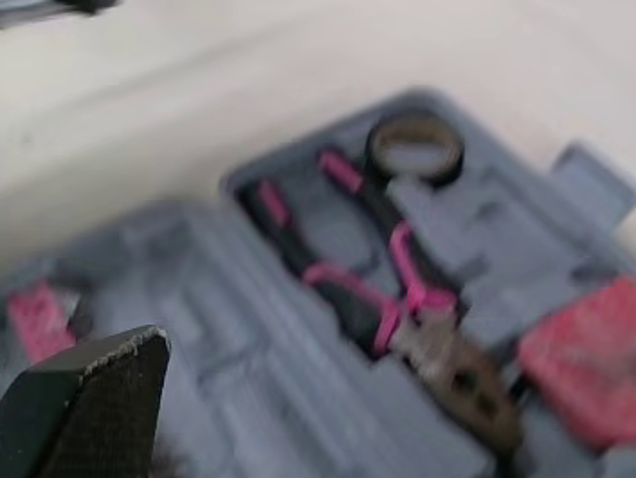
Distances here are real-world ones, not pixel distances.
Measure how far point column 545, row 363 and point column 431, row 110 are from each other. 5.8 in
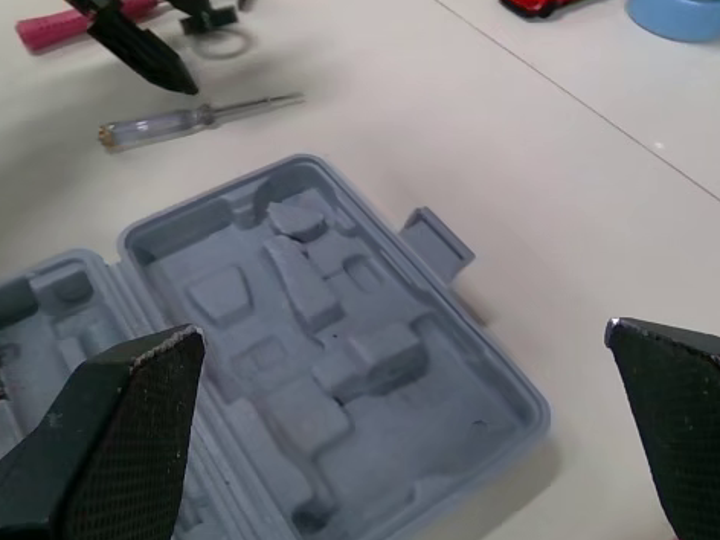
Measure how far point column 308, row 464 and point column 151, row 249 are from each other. 5.7 in
